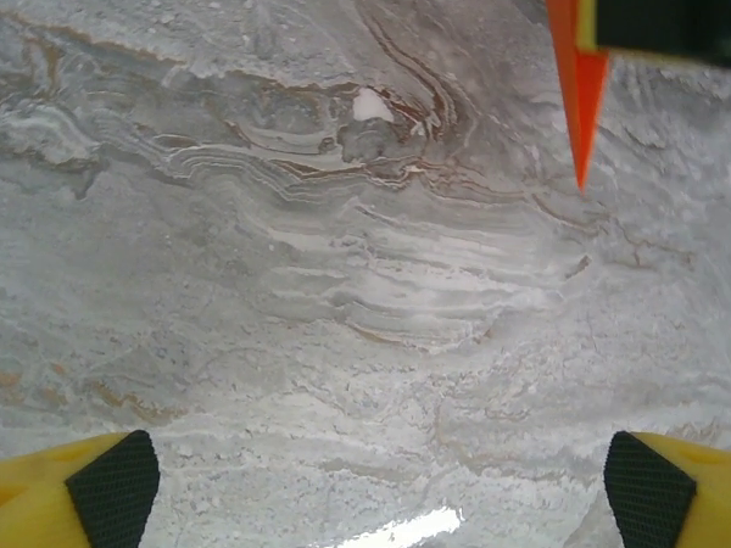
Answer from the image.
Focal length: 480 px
[request] what is distance of the point at column 690, row 23 to the camera
(in cm) Roughly is fine. Use a full sentence.
[reply] The picture puts the point at column 690, row 23 at a depth of 16cm.
[request] How far does the camera sit from the small white fleck near column 370, row 104, in cm? Roughly is fine. Use a full sentence.
[reply] Along the camera's viewing axis, the small white fleck near column 370, row 104 is 24cm out.
[request] Farther one, the point at column 195, row 62 or the point at column 541, row 107? Use a full sentence.
[reply] When the point at column 195, row 62 and the point at column 541, row 107 are compared by camera distance, the farther is the point at column 541, row 107.
[request] Could you estimate how far the point at column 235, row 412 is from the camera, in cm? Roughly is fine. Use a full sentence.
[reply] Seen from the camera, the point at column 235, row 412 lies at a depth of 19cm.
[request] I'd like the distance from the camera to the point at column 9, row 127. (in cm) Roughly is fine. Use a full sentence.
[reply] The distance between the lens and the point at column 9, row 127 is 17cm.
[request] how about the point at column 504, row 233, is it farther than 10cm from the camera
[reply] yep
[request] From the camera, how far is the point at column 283, row 118, in cm? Roughly is fine. Use a full sentence.
[reply] In this image, the depth of the point at column 283, row 118 is roughly 22cm.
